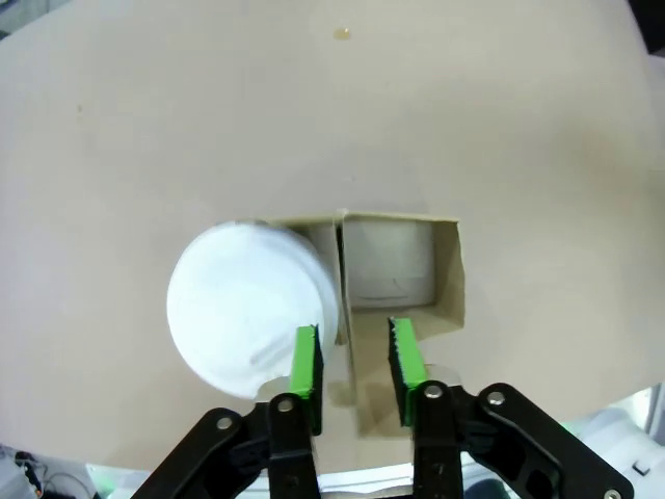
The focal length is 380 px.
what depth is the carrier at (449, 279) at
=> 0.338 m.
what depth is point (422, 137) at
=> 0.346 m.
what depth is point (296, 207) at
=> 0.350 m.
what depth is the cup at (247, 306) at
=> 0.174 m.
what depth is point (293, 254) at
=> 0.172 m.
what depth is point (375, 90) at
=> 0.342 m.
